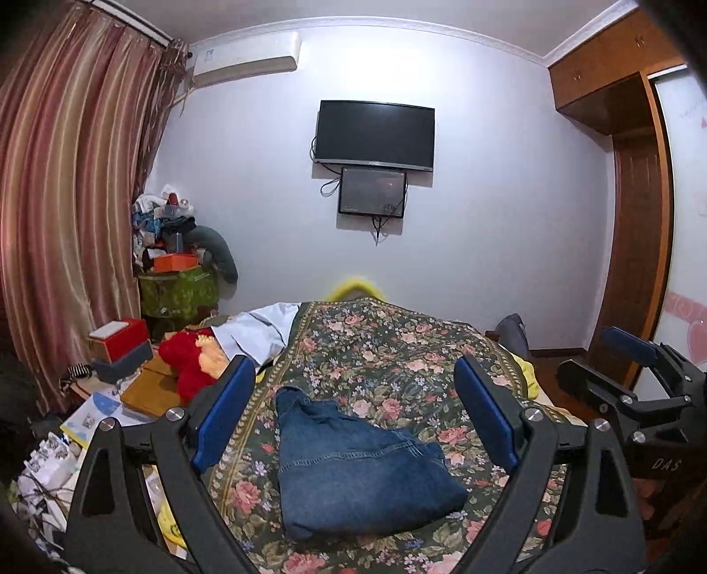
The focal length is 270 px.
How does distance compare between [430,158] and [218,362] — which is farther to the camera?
[430,158]

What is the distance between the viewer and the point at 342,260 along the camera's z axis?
5.868 feet

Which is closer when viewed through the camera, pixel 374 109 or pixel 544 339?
pixel 374 109

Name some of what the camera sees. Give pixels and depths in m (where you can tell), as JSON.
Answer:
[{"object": "jeans", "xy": [354, 468], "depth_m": 0.340}, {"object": "floral bedspread", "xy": [398, 349]}]

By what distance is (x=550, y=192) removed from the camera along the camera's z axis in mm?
1563

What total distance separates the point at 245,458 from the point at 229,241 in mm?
1695

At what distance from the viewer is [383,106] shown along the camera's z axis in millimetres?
1470

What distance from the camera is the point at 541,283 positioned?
5.675ft

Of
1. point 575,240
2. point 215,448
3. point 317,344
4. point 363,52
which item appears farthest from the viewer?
point 575,240

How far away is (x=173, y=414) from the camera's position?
7.0 centimetres

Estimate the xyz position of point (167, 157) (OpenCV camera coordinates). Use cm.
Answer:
(-151.5, -103.5, 164.4)

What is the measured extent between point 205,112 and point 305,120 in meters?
0.86

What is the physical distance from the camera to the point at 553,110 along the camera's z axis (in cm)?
139.3

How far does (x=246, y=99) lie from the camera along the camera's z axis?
60.57 inches

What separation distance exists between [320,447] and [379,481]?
120 millimetres

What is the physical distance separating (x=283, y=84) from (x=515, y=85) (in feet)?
5.77

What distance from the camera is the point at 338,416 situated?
477 mm

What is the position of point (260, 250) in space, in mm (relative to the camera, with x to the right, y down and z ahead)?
(-647, -239, 1796)
